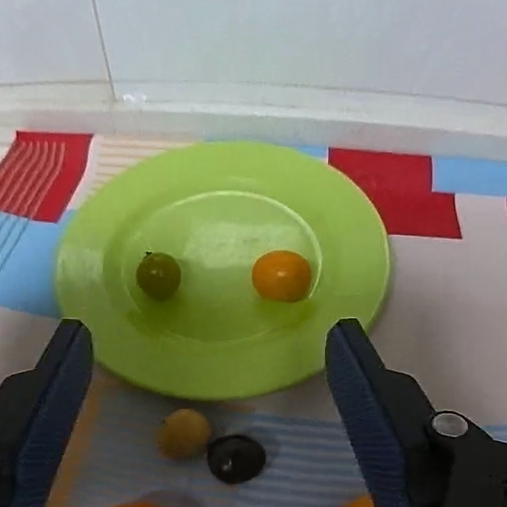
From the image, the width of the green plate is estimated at 21.2 cm.
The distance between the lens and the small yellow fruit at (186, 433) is 21.7 cm.
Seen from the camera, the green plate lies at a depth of 36.0 cm.
